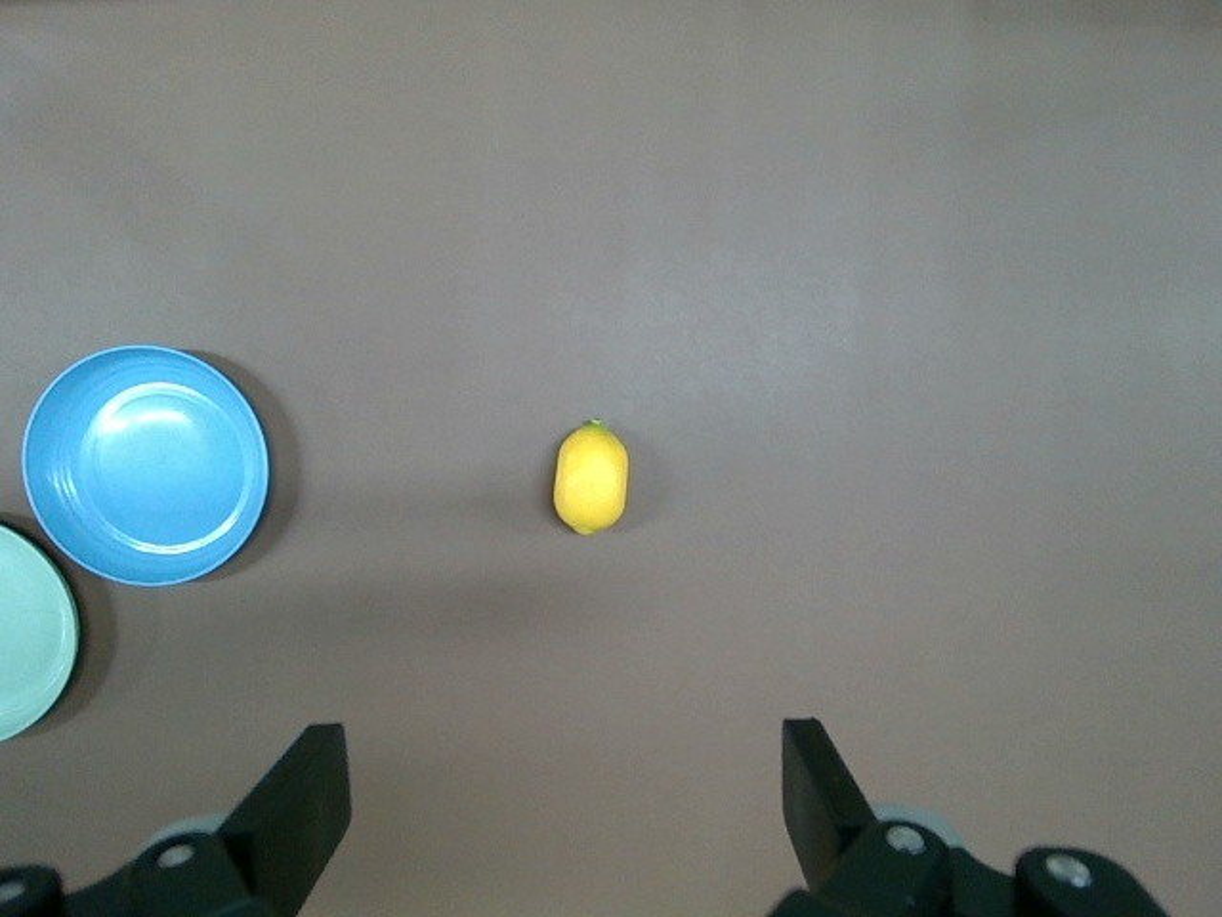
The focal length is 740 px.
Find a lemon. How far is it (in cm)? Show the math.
Location: (592, 463)
Edges: (590, 421), (590, 533)
Size in pixels = 533 − 421 = 112 px
Actual size ≈ 9.0 cm
Distance from the camera = focal length × actual size ÷ size in pixels = 740 × 9.0 ÷ 112 = 59.5 cm
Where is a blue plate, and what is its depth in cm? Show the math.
Location: (146, 447)
Edges: (23, 466), (268, 466)
Size in pixels = 268 − 23 = 245 px
Actual size ≈ 19.4 cm
Distance from the camera = focal length × actual size ÷ size in pixels = 740 × 19.4 ÷ 245 = 58.6 cm
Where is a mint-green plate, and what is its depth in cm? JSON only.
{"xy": [41, 635], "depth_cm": 61.8}
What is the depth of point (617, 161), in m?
0.61
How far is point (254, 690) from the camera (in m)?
0.64
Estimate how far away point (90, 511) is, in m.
0.61
